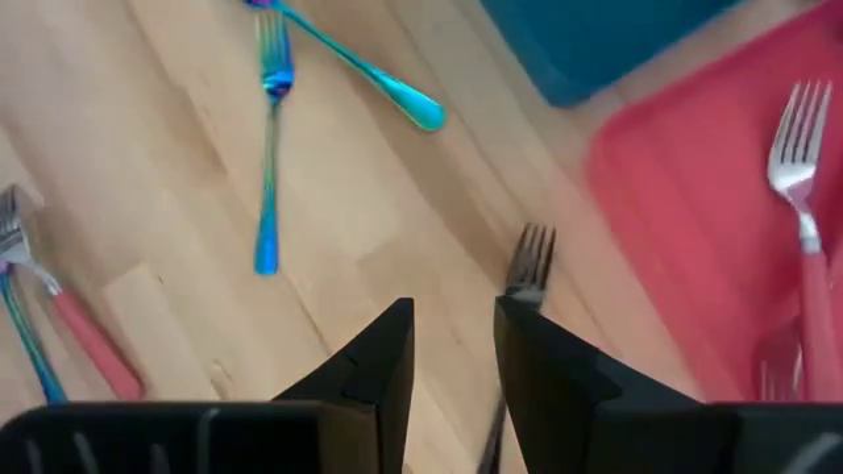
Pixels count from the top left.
### What tool-frame translation puts the tip on the fork at [797, 138] in mm? Digits only. Count right and up and forward as positive.
(218, 23, 165)

